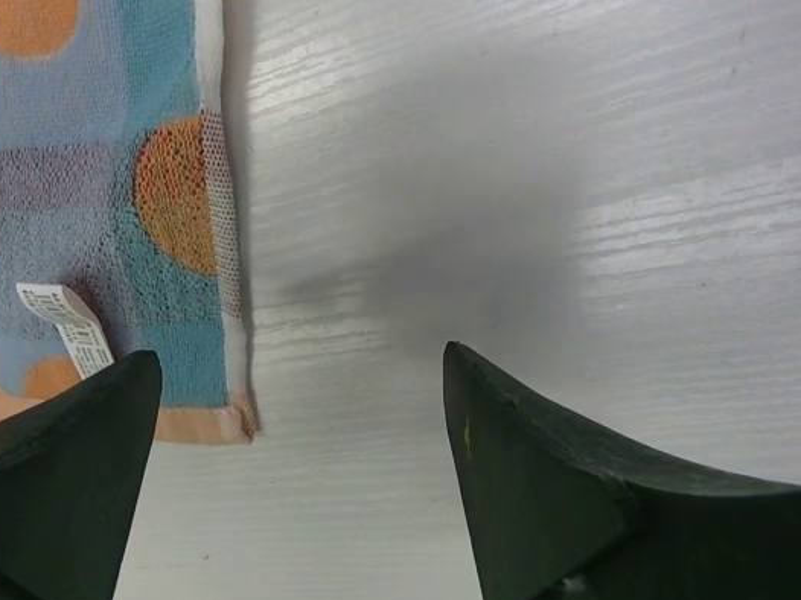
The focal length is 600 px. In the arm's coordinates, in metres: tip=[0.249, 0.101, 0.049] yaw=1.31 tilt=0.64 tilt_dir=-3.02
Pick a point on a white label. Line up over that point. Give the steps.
White label: pixel (55, 303)
Where the gripper would land: (330, 324)
Error right in the image: about -0.088 m
Error up in the image: about 0.002 m
Image right, in the arm's axes = (cos(yaw), sin(yaw)) = (cos(1.31), sin(1.31)) = (0.258, 0.966)
Image up, in the arm's axes = (-sin(yaw), cos(yaw)) = (-0.966, 0.258)
Move = error right * image right + error up * image up = -0.088 * (0.258, 0.966) + 0.002 * (-0.966, 0.258) = (-0.025, -0.084) m
New position = tip + move = (0.249, 0.101) + (-0.025, -0.084) = (0.224, 0.017) m
Distance to move = sqrt((-0.025)^2 + (-0.084)^2) = 0.088 m
Lined up before the move (within 0.02 m)? 0.088 >= 0.02, so no
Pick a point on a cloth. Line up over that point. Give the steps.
Cloth: pixel (29, 128)
Where the gripper would land: (330, 324)
Error right in the image: about -0.091 m
Error up in the image: about 0.057 m
Image right, in the arm's axes = (cos(yaw), sin(yaw)) = (cos(1.31), sin(1.31)) = (0.258, 0.966)
Image up, in the arm's axes = (-sin(yaw), cos(yaw)) = (-0.966, 0.258)
Move = error right * image right + error up * image up = -0.091 * (0.258, 0.966) + 0.057 * (-0.966, 0.258) = (-0.079, -0.073) m
New position = tip + move = (0.249, 0.101) + (-0.079, -0.073) = (0.170, 0.028) m
Distance to move = sqrt((-0.079)^2 + (-0.073)^2) = 0.108 m
Lined up before the move (within 0.02 m)? 0.108 >= 0.02, so no
